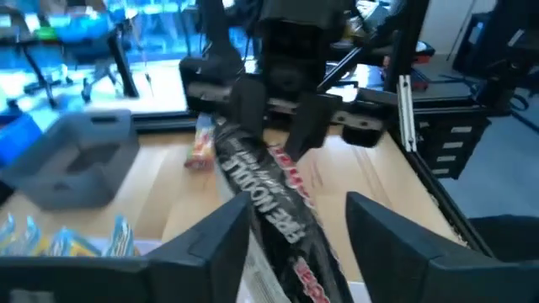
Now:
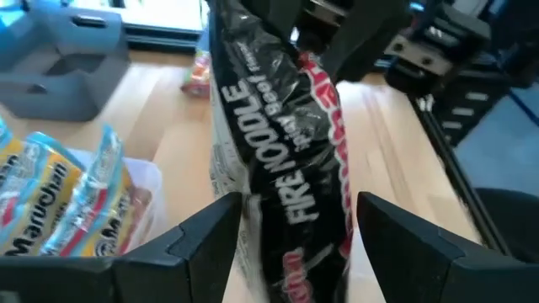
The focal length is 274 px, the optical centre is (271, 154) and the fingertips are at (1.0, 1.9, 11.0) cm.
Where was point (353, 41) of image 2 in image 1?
[303, 127]
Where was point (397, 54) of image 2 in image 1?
[342, 122]
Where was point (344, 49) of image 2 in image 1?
[297, 135]
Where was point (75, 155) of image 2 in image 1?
[93, 244]
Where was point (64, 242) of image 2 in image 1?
out of view
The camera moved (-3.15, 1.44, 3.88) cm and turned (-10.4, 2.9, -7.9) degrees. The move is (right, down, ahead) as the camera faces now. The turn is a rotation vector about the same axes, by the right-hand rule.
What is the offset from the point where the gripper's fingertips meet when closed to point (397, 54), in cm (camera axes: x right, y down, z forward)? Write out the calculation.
Match in image 1: (342, 122)
Lens distortion: small
Corrected for the turn = (342, 122) rotated by (10.4, -2.9, 7.9) degrees = (337, 80)
Disparity in x = 337 - 397 = -60 px
Pixels from centre = 337 - 271 = 66 px
Depth = (focal length × move right - pixels from centre × move ahead) / disparity = (274 × (-3.15) - 66 × 3.88) / (-60) = (-863.1 - 256.08) / (-60) = -1119.18 / (-60) = 18.7 cm
Right of the camera = (x - centre x) × depth / focal length = (397 - 271) × 18.7 / 274 = 8.6 cm
Down from the camera = (y - centre y) × depth / focal length = (54 - 154) × 18.7 / 274 = -6.8 cm
Offset = (right, down, depth) - fingertips = (8.6, -6.8, 18.7) - (1.0, 1.9, 11.0) = (7.6, -8.7, 7.7) cm
Would closing now pinch that exact spot? no
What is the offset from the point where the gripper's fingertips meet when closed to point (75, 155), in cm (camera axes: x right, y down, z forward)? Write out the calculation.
Match in image 1: (93, 244)
Lens distortion: small, but there's too little parallax to triangulate reliably
Depth ≈ 25.8 cm
Right of the camera ≈ -18.8 cm
Down from the camera ≈ 0.1 cm
Offset = (right, down, depth) - fingertips = (-18.8, 0.1, 25.8) - (1.0, 1.9, 11.0) = (-19.8, -1.8, 14.8) cm
Would closing now pinch that exact spot? no
